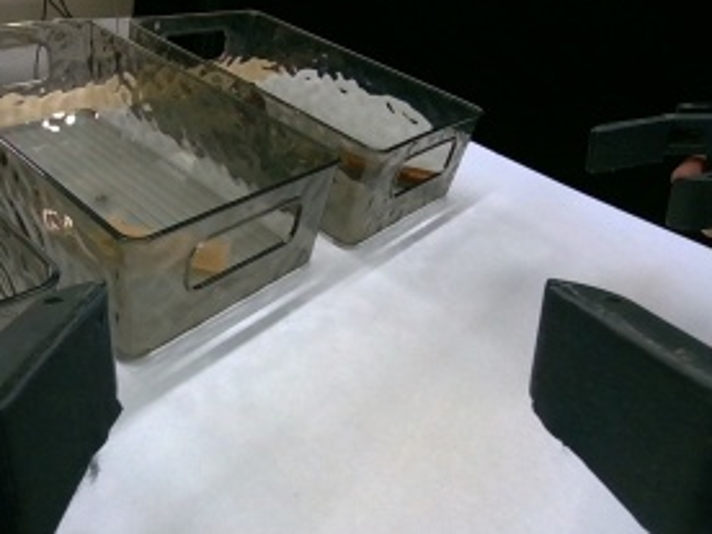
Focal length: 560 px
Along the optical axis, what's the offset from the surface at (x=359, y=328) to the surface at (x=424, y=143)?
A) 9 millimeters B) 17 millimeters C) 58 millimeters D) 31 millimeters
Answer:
C)
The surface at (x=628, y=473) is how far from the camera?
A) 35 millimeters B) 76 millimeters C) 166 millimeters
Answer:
B)
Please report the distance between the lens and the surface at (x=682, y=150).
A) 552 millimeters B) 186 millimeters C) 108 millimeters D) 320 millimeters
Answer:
D)
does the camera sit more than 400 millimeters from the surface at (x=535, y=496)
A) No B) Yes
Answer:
A)
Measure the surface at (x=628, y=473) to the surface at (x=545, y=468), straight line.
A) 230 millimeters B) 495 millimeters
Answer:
A)
